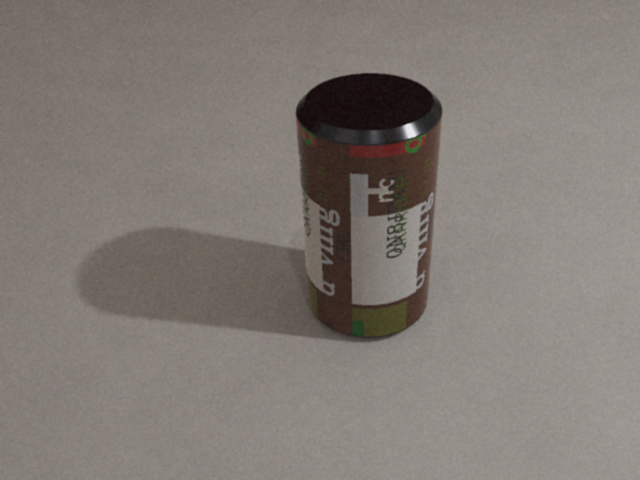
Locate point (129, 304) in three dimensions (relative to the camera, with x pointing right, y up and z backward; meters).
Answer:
(-0.108, -0.037, -0.380)

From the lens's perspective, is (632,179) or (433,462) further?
(632,179)

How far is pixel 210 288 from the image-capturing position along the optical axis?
1.274 ft

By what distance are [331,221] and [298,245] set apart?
111mm

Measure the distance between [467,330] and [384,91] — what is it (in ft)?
0.439

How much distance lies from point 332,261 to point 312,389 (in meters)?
0.063

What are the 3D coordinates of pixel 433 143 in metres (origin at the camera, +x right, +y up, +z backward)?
(0.050, 0.042, -0.293)

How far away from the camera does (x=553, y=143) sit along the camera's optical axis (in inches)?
19.81

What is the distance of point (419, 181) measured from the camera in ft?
0.975

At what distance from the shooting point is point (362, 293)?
0.328 meters

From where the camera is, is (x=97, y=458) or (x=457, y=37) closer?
(x=97, y=458)

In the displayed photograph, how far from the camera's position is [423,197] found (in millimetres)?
305

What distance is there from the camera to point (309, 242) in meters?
0.332

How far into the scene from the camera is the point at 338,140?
0.280m

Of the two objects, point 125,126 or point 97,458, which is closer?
point 97,458

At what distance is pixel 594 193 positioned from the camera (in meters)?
0.449

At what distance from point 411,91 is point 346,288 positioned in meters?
0.099
